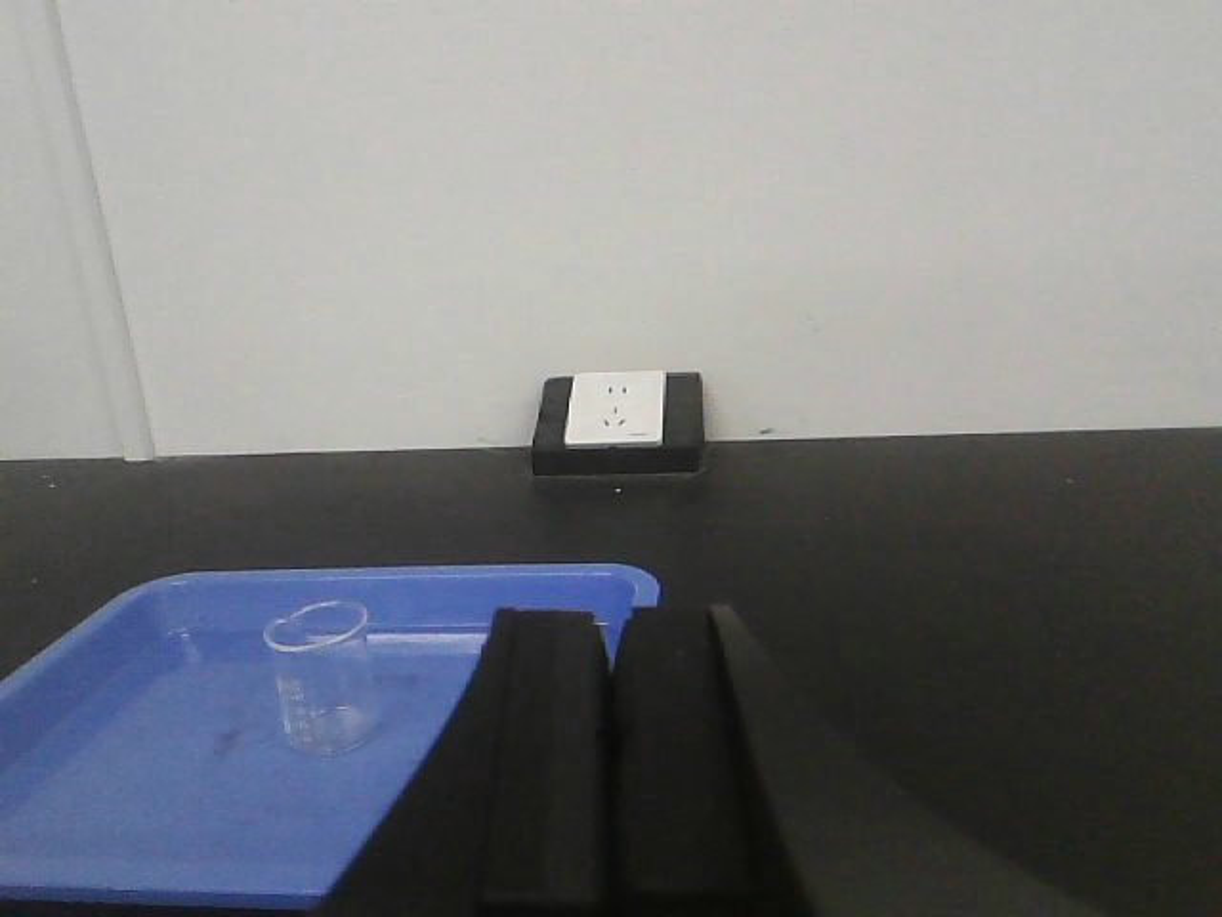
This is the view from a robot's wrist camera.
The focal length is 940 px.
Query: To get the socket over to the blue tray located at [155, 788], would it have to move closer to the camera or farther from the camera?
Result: Closer
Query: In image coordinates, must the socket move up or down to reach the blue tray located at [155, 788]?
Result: Down
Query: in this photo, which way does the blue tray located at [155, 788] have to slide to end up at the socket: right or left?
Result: Right
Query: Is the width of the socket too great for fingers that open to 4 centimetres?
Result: Yep
